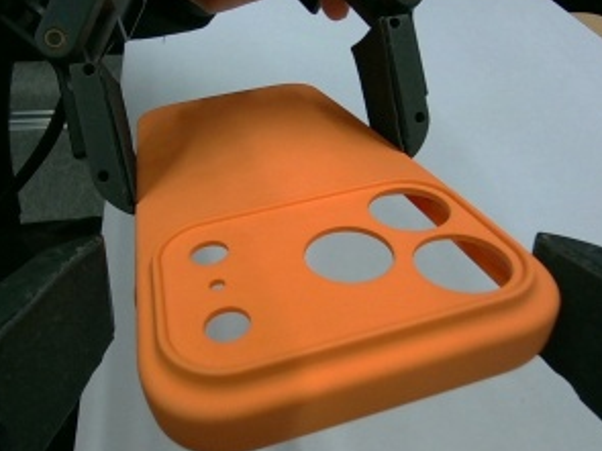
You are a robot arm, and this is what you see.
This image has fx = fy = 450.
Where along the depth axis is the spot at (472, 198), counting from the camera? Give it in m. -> Close to 0.30 m.
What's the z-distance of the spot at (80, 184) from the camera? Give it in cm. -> It's roughly 112 cm from the lens.
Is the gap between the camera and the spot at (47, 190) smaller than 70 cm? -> No
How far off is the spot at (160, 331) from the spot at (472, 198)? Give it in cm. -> About 27 cm.
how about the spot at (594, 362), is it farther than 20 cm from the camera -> No
